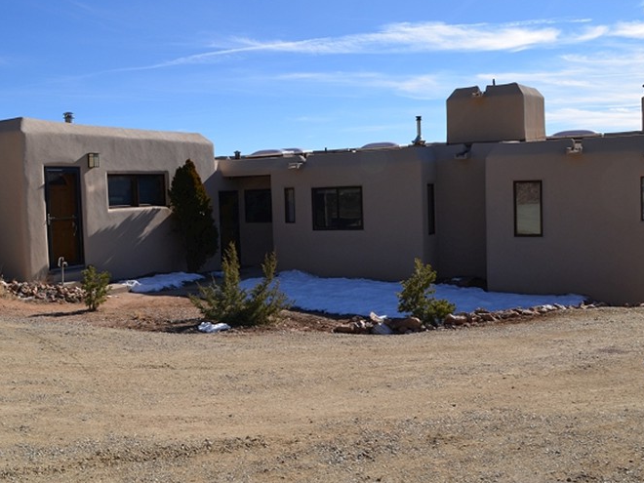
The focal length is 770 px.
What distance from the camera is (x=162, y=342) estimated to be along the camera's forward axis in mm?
10019

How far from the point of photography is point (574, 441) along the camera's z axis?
545cm

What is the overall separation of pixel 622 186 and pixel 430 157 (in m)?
4.38

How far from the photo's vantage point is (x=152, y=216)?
60.9 feet

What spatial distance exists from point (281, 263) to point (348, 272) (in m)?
1.99

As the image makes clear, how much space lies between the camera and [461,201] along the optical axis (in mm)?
17956

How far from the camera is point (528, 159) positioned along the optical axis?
1620 cm

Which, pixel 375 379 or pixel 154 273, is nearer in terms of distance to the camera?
pixel 375 379

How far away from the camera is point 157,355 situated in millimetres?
9078

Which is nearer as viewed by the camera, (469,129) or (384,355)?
(384,355)

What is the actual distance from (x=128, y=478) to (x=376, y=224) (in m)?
13.5

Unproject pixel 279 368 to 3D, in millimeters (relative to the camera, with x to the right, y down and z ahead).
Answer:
(-463, 1380, 8372)

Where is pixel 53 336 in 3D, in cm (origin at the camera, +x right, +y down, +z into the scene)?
(-356, 125, 1008)

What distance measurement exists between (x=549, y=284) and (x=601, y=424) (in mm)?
10589

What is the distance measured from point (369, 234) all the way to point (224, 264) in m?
6.73

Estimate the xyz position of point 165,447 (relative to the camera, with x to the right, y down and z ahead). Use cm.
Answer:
(-113, 149, 554)

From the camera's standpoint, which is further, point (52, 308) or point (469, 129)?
point (469, 129)

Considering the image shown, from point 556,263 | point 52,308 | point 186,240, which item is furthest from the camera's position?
point 186,240

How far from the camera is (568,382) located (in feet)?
24.0

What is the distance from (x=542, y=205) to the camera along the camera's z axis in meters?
16.1

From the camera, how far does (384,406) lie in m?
6.62

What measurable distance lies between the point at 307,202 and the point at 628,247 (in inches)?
293

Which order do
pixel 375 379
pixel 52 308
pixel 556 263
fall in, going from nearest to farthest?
1. pixel 375 379
2. pixel 52 308
3. pixel 556 263
